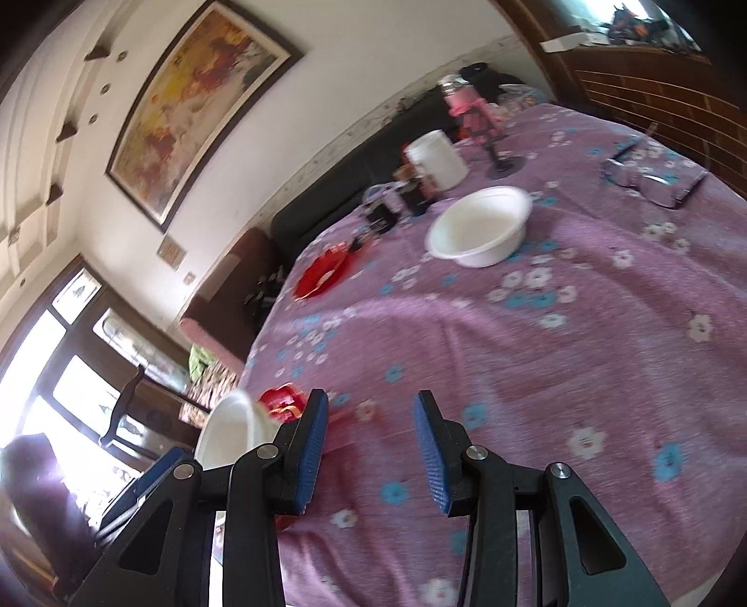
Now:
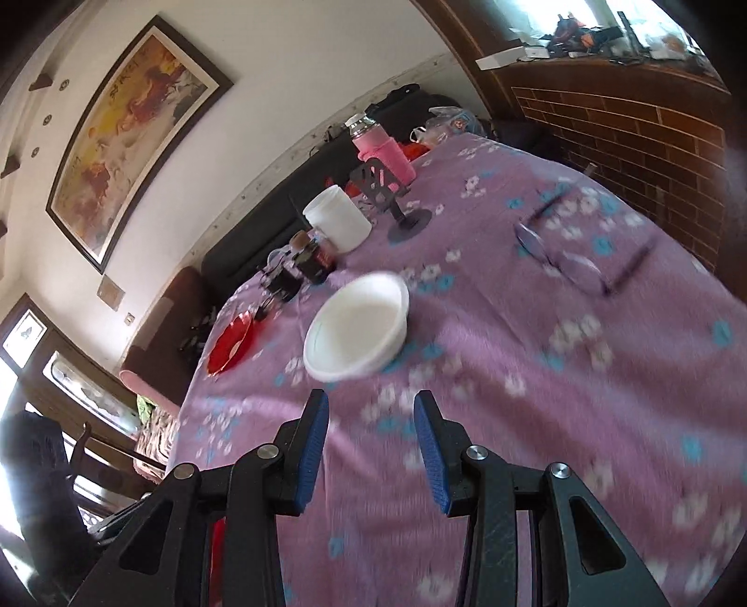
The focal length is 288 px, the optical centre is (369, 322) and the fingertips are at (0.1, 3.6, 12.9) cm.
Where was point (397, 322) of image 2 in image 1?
[521, 217]
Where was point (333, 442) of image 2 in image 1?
[462, 321]
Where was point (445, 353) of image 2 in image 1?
[560, 246]
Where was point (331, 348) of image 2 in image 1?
[457, 239]
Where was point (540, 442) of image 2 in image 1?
[650, 296]
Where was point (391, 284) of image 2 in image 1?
[509, 191]
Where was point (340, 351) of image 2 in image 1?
[467, 241]
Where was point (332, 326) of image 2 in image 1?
[455, 225]
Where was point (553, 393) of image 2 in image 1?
[655, 261]
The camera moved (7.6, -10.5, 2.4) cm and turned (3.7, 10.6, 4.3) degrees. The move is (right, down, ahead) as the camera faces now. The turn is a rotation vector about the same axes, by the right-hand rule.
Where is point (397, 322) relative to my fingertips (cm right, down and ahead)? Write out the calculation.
Match in image 1: (521, 217)
Lens distortion: too large to triangulate
Estimated depth ~ 25.4 cm
Right of the camera = (x - centre x) * depth / focal length = (397 - 369) * 25.4 / 288 = 2.5 cm
Down from the camera = (y - centre y) * depth / focal length = (322 - 322) * 25.4 / 288 = 0.0 cm
From the fingertips = (right, down, depth) - fingertips = (2.5, 0.0, 25.4) - (0.1, 3.6, 12.9) = (2.4, -3.6, 12.5) cm
Is that point where the fingertips would close? no
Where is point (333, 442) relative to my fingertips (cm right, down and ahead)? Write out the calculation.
Match in image 1: (462, 321)
Lens distortion: too large to triangulate
Estimated depth ~ 26.5 cm
Right of the camera ~ -3.5 cm
Down from the camera ~ 11.8 cm
From the fingertips = (right, down, depth) - fingertips = (-3.5, 11.8, 26.5) - (0.1, 3.6, 12.9) = (-3.6, 8.2, 13.6) cm
Is that point where the fingertips would close? no
